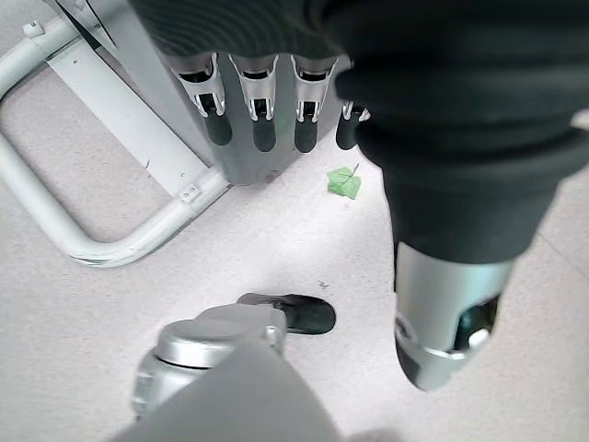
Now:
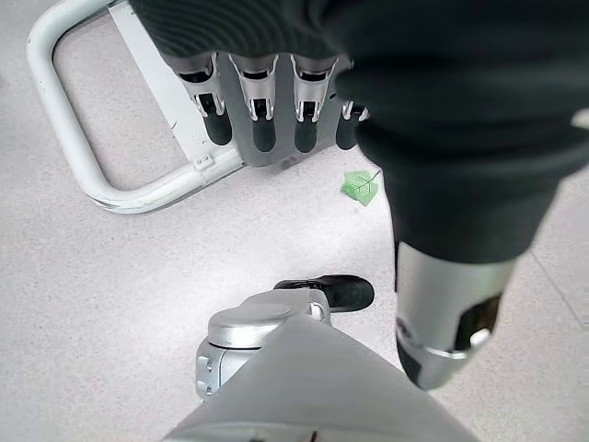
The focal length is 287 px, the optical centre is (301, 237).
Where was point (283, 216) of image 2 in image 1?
[281, 228]
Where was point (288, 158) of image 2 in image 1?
[271, 172]
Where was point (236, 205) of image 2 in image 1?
[230, 229]
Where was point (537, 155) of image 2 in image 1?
on the gripper
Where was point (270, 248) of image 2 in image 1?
[275, 262]
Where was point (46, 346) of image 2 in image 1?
[62, 430]
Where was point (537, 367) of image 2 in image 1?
[546, 306]
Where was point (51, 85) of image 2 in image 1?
[3, 151]
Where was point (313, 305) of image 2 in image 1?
moved
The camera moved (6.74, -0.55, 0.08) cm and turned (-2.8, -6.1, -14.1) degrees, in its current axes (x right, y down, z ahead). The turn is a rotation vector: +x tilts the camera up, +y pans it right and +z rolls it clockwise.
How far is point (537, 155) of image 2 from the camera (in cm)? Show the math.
Same point in image 1: it moves with the camera, so can't triangulate
Depth by eye ≈ 5.0 cm
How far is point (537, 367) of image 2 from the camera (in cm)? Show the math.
Same point in image 1: (546, 306)
Lens distortion: small
Without the rotation = (546, 306) rotated by (2.8, 6.1, 14.1) degrees = (573, 364)
Shift in x = 573 - 537 = 36 px
Pixels from centre = 573 - 301 = 272 px
Depth = (focal length · move right - pixels from centre · move ahead) / shift = (287 · 6.74 - 272 · 0.08) / 36 = (1934.38 - 21.76) / 36 = 1912.62 / 36 = 53.1 cm
